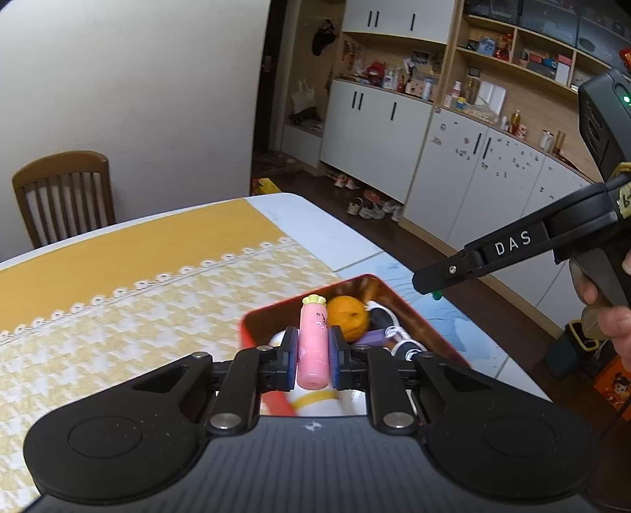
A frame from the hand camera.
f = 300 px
Input: Of the two, pixel <75, 193> and pixel <290, 268>, which is closest to the camera?
Output: pixel <290, 268>
Input: What's the camera's distance to pixel <265, 103>, in centimeters? Digits only.
Output: 278
Input: Need depth of pixel <311, 406> from the camera. Answer in centimeters. Digits only.
Output: 23
Input: What's the camera depth reading for pixel <293, 38>, in centimeters? Digits only.
Output: 232
Input: Give an estimate of the distance between pixel <305, 128> and pixel <293, 38>. Answer in centimeters. Digits only.
Output: 100
Input: Let me know the depth of pixel <305, 128>. Answer in centimeters. Digits only.
Output: 273
Input: What's the camera's distance to pixel <416, 91>, in centimeters? Digits only.
Output: 186
